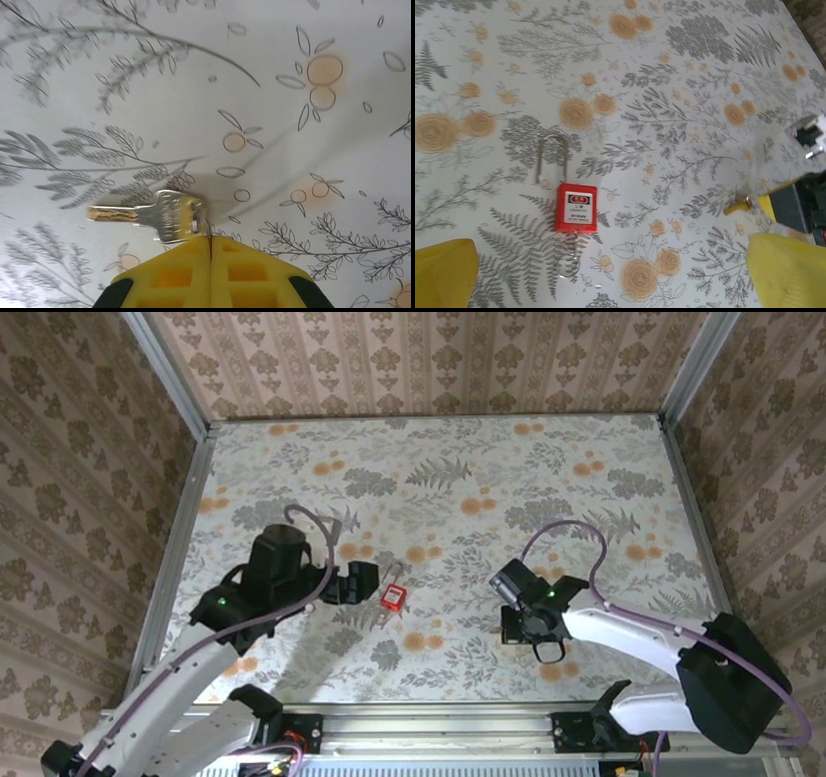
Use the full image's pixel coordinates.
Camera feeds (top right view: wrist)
Do I correct left or right to get aligned with the red padlock located at (575, 206)? Left
What distance separates the red padlock located at (575, 206) from the camera? About 267mm
